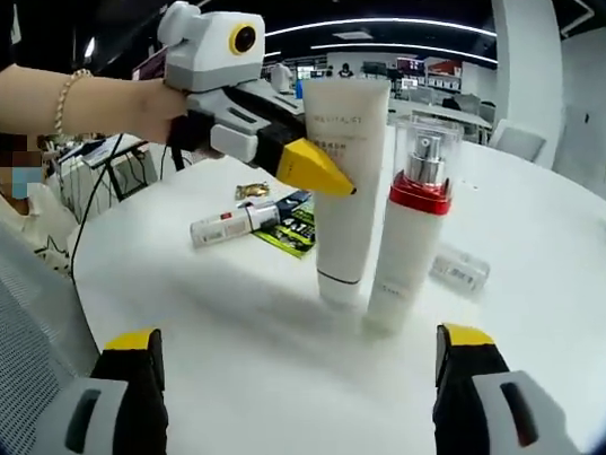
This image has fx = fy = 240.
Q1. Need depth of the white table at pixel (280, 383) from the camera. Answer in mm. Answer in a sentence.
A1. The z-distance from the camera to the white table at pixel (280, 383) is 154 millimeters.

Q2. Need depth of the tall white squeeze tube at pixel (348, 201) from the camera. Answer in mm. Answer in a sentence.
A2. The z-distance from the camera to the tall white squeeze tube at pixel (348, 201) is 157 millimeters.

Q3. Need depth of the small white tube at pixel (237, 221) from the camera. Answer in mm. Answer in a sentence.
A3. The z-distance from the camera to the small white tube at pixel (237, 221) is 306 millimeters.

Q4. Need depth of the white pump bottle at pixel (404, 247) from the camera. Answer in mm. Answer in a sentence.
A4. The z-distance from the camera to the white pump bottle at pixel (404, 247) is 137 millimeters.

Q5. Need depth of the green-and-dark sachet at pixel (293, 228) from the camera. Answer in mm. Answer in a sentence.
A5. The z-distance from the camera to the green-and-dark sachet at pixel (293, 228) is 321 millimeters.

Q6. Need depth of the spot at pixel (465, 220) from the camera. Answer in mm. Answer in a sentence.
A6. The z-distance from the camera to the spot at pixel (465, 220) is 317 millimeters.

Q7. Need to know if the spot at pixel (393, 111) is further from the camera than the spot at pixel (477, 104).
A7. nope

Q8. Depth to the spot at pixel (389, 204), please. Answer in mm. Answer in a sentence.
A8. The distance between the camera and the spot at pixel (389, 204) comes out to 136 millimeters.

